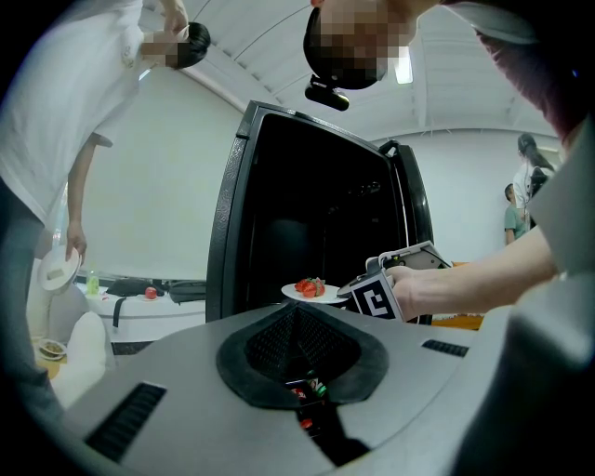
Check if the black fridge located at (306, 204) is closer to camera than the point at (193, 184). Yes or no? Yes.
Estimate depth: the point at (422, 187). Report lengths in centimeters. 24 cm.
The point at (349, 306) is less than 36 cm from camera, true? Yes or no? Yes.
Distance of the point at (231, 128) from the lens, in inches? 52 in.
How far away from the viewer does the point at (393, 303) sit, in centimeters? 12 cm.
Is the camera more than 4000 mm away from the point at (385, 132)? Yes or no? No.
